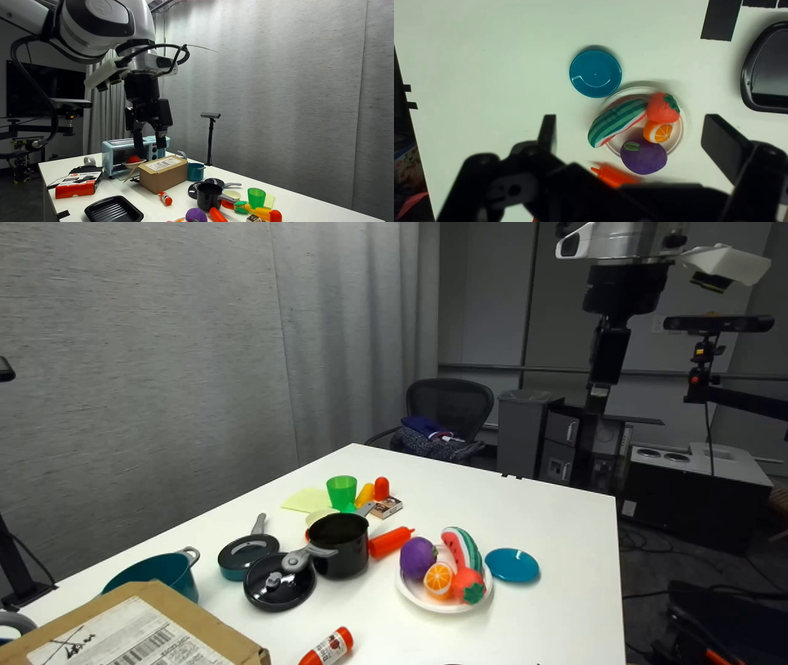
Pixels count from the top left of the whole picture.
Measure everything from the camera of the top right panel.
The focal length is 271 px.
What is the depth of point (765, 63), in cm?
46.0
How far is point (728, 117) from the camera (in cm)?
52.1
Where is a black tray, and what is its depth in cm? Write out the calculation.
Location: (781, 66)
Opposite edges: (775, 23), (775, 112)
Span in pixels = 112 - 23 = 89 px
Real span: about 15.3 cm
Distance from the camera = focal length * real span / span in pixels = 271 * 15.3 / 89 = 46.6 cm
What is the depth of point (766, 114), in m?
0.507
